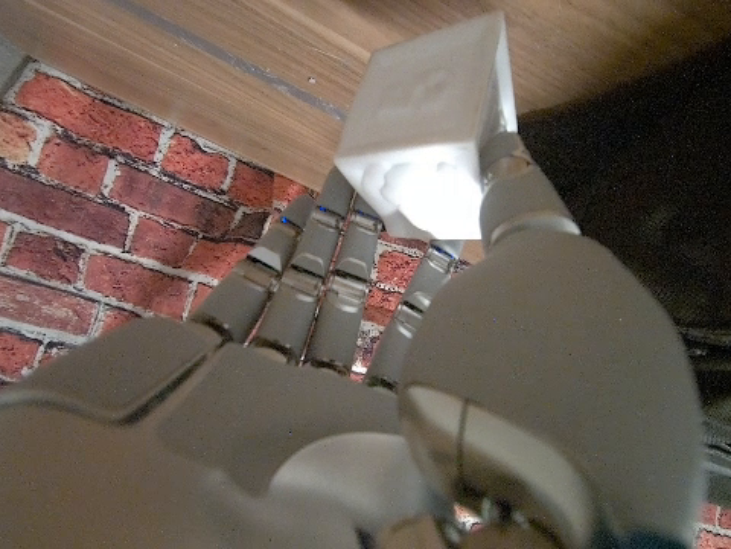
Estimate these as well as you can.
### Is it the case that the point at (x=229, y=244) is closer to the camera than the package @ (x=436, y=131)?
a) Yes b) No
b)

